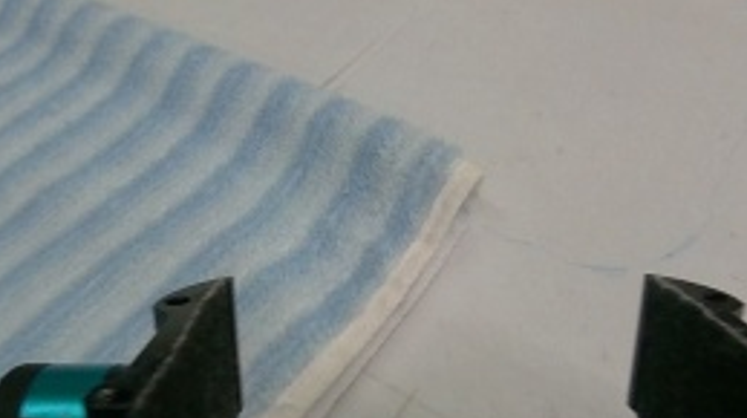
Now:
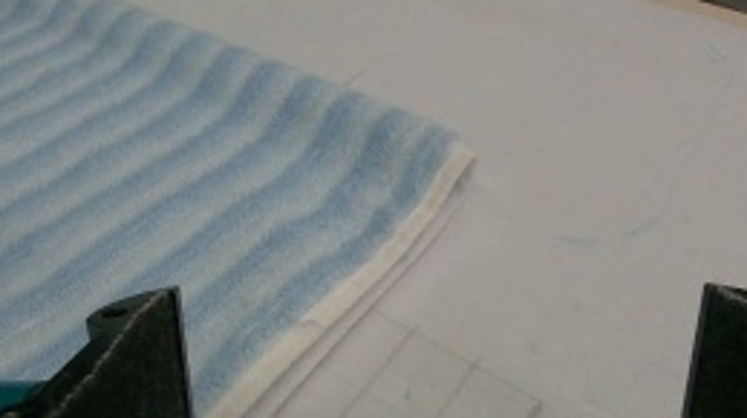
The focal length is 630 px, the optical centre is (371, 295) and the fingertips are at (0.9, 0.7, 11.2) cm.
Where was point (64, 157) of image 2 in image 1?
[13, 195]
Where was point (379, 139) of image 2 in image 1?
[368, 158]
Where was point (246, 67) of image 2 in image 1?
[216, 71]
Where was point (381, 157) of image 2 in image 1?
[371, 180]
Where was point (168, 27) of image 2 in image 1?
[129, 24]
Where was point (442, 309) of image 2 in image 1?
[445, 368]
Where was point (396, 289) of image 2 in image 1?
[390, 349]
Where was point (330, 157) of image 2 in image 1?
[313, 180]
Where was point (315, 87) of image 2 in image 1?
[294, 94]
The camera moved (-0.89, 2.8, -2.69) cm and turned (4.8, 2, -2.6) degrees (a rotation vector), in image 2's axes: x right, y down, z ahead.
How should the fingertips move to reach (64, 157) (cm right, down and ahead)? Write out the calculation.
Match in image 1: (13, 195)
Lens distortion: small
Without the rotation = (13, 195) rotated by (-4.8, -2, 2.6) degrees = (-9, 230)
Parallax in x = -9 - 64 = -73 px
Pixels from centre = -9 - 371 = -380 px
Depth = (focal length * move right - pixels from centre * move ahead) / parallax = (630 * (-0.89) - (-380) * (-2.69)) / (-73) = (-560.7 - 1022.2) / (-73) = -1582.9 / (-73) = 21.7 cm
Right of the camera = (x - centre x) * depth / focal length = (64 - 371) * 21.7 / 630 = -10.6 cm
Down from the camera = (y - centre y) * depth / focal length = (157 - 295) * 21.7 / 630 = -4.8 cm
From the fingertips = (right, down, depth) - fingertips = (-10.6, -4.8, 21.7) - (0.9, 0.7, 11.2) = (-11.5, -5.5, 10.5) cm
If I closed now, would that point be between the fingertips? no
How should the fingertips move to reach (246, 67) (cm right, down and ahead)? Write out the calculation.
Match in image 1: (216, 71)
Lens distortion: small
Without the rotation = (216, 71) rotated by (-4.8, -2, 2.6) degrees = (206, 120)
Parallax in y = 120 - 67 = 53 px
Pixels from centre = 120 - 295 = -175 px
Depth = (focal length * move down - pixels from centre * move ahead) / parallax = (630 * 2.8 - (-175) * (-2.69)) / 53 = (1764 - 470.75) / 53 = 1293.25 / 53 = 24.4 cm
Right of the camera = (x - centre x) * depth / focal length = (246 - 371) * 24.4 / 630 = -4.8 cm
Down from the camera = (y - centre y) * depth / focal length = (67 - 295) * 24.4 / 630 = -8.8 cm
From the fingertips = (right, down, depth) - fingertips = (-4.8, -8.8, 24.4) - (0.9, 0.7, 11.2) = (-5.7, -9.5, 13.2) cm
If I closed now, would that point be between the fingertips? no
